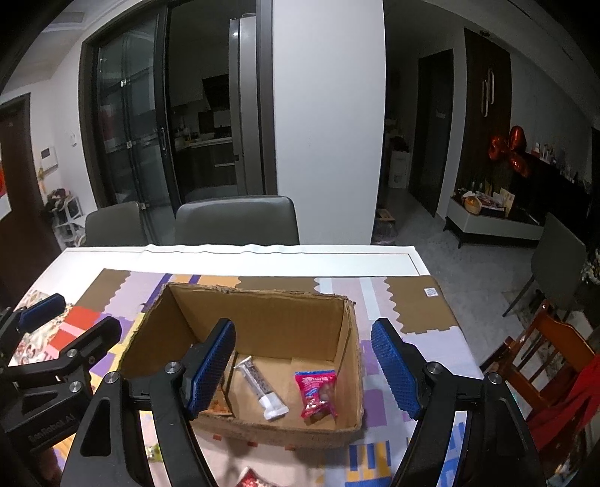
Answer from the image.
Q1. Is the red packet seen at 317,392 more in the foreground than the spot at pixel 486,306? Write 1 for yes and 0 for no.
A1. 1

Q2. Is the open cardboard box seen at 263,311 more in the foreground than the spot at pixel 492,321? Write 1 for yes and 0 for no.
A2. 1

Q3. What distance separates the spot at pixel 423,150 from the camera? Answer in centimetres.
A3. about 262.5 cm

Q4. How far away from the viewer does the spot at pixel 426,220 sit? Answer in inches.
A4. about 94.4 in

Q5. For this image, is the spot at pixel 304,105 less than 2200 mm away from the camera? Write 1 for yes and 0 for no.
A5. 1

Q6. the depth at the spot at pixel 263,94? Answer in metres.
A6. about 0.984 m

